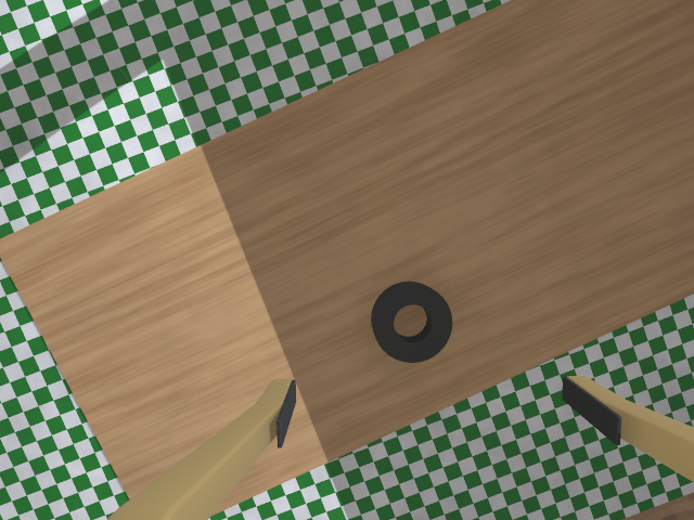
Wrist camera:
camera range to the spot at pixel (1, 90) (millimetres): 321
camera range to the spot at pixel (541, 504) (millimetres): 356
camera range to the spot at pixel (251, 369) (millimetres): 339
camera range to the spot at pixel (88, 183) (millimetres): 327
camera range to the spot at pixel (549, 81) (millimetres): 329
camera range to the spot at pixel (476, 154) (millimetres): 331
